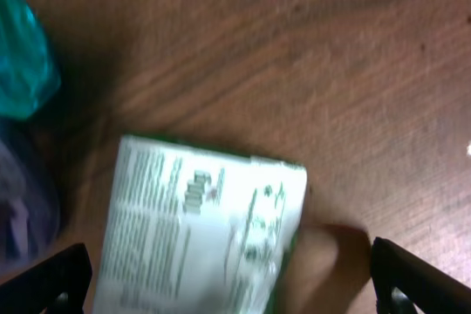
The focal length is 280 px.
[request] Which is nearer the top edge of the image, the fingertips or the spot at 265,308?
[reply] The fingertips are closer to the top edge than the spot at 265,308.
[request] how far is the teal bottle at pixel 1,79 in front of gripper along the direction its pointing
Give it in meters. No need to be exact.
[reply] The fingertips would draw even with the teal bottle at pixel 1,79 after a forward move of 0.02 m.
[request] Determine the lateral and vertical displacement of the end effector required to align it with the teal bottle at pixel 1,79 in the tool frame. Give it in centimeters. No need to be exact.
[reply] In the gripper's own frame, pointing the fingers straight at the teal bottle at pixel 1,79 calls for a shift of 7 cm left and 6 cm up.
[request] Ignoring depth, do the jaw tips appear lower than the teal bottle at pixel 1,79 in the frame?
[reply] Yes.
